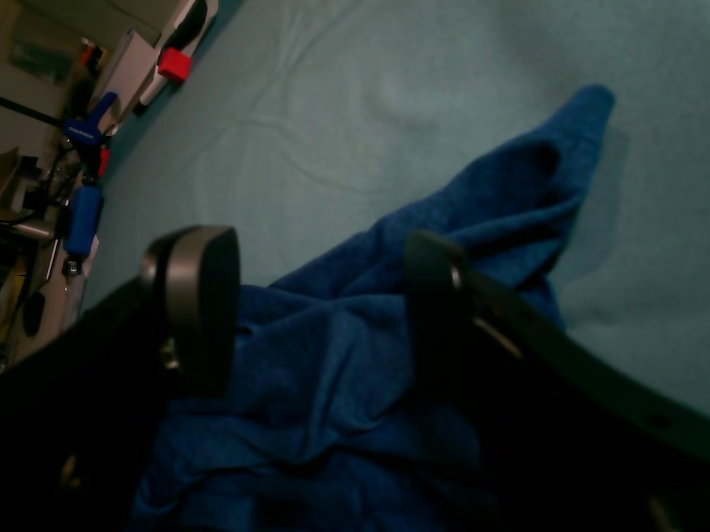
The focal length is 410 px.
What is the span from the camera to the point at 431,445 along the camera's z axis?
5.73 inches

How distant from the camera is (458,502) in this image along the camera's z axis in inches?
5.44

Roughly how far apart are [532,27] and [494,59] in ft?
0.063

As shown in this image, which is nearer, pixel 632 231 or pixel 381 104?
pixel 632 231

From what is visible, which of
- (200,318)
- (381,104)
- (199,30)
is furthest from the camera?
(199,30)

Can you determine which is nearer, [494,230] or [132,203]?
[494,230]

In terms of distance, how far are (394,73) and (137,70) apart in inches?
23.47

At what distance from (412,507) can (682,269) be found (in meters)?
0.120

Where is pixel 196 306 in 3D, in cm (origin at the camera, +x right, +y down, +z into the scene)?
(-3.2, 0.8, 7.9)

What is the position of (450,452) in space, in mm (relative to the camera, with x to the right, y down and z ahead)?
(32, 64, 142)

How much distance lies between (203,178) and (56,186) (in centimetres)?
79.0

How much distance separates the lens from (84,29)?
0.616 meters

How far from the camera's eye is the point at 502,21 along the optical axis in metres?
0.204

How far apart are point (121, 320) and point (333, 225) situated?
0.189 meters

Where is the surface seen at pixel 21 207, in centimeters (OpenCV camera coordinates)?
(-109.1, -19.0, 122.4)

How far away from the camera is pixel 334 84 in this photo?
28.9cm

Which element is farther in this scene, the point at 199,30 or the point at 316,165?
the point at 199,30

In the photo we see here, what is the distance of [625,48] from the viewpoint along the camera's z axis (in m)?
0.163

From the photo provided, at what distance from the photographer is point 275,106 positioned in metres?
0.339

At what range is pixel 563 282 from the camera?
0.488 ft

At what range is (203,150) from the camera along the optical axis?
16.71 inches

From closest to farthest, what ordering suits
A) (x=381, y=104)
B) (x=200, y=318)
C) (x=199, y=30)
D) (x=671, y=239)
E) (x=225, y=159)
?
(x=200, y=318), (x=671, y=239), (x=381, y=104), (x=225, y=159), (x=199, y=30)
